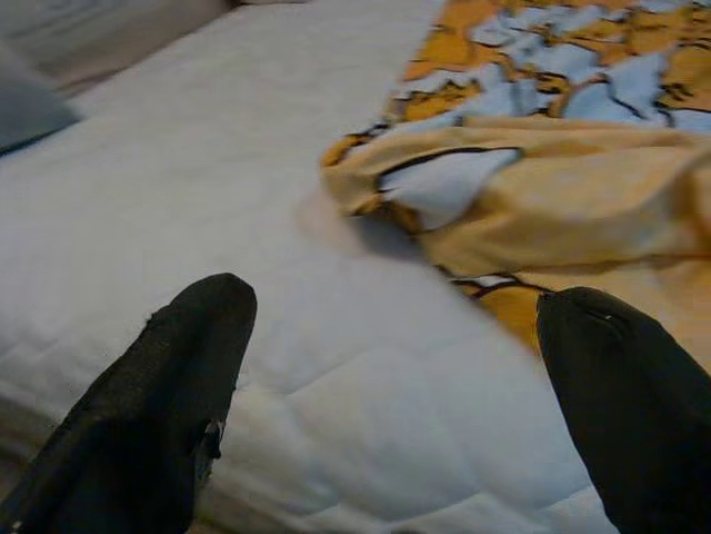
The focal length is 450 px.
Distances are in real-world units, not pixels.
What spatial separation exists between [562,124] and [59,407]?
0.52m

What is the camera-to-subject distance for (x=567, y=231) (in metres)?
0.29

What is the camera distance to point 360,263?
0.40m

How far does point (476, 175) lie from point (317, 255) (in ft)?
0.55

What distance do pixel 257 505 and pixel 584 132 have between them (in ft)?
1.27

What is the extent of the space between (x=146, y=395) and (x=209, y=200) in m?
0.51

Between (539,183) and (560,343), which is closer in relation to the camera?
(560,343)

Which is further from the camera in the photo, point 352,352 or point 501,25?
point 501,25

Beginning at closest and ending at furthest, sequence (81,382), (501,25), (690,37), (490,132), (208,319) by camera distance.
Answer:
(208,319), (490,132), (81,382), (690,37), (501,25)

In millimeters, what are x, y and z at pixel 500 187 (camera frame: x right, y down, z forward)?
(93, -55, 302)

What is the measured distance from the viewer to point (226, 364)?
8.7 centimetres

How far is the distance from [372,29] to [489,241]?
2.419 feet

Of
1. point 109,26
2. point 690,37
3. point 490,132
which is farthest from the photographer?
point 109,26

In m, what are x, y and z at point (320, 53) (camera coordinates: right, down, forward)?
(-0.076, -0.408, 0.851)

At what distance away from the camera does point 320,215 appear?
0.46 m

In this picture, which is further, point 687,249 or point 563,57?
point 563,57

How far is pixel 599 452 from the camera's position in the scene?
0.261ft

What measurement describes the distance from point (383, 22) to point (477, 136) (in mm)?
679

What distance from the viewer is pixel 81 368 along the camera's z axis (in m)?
0.42

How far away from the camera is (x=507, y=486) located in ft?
0.88

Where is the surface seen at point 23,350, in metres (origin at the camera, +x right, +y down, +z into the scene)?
(-0.342, 0.081, 0.461)

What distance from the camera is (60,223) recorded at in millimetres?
568

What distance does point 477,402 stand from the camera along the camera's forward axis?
294 millimetres
